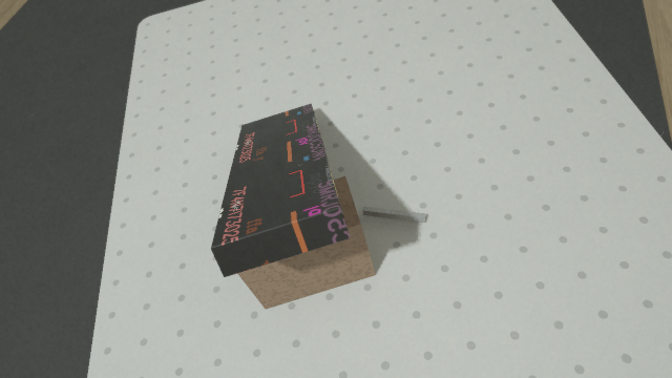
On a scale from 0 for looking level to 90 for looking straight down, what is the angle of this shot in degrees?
52 degrees
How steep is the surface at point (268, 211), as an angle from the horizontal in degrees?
28 degrees
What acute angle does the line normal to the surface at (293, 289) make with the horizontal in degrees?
0 degrees
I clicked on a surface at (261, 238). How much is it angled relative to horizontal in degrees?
60 degrees
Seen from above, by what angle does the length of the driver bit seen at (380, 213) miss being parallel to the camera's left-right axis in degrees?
15 degrees
